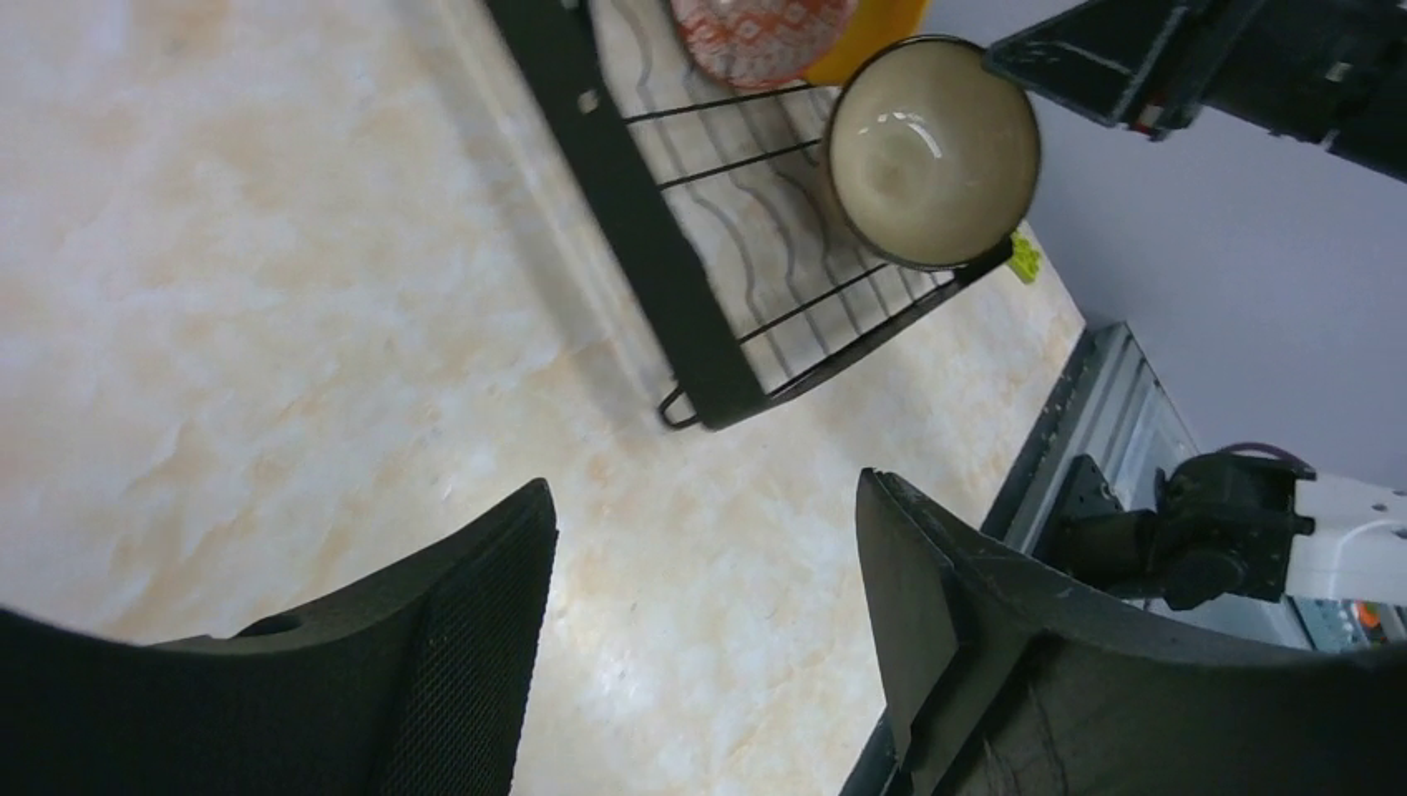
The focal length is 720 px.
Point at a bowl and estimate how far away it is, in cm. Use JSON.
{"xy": [929, 128], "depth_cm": 40.8}
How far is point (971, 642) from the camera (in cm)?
8.6
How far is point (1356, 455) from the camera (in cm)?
67.4
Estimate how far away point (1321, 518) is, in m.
0.411
